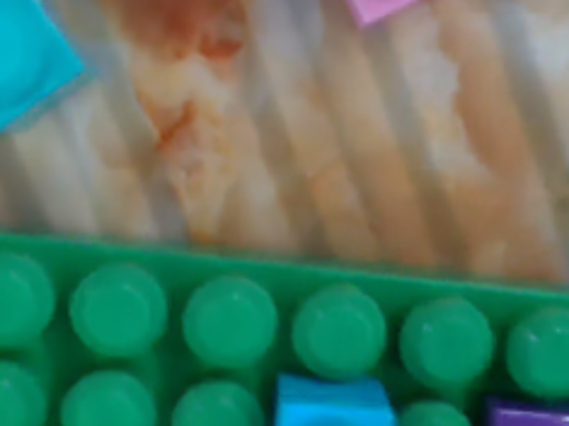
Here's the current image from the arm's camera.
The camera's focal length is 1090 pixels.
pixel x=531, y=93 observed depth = 35 cm
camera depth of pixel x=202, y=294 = 31 cm
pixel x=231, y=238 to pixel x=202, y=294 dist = 4 cm
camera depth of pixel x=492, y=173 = 35 cm
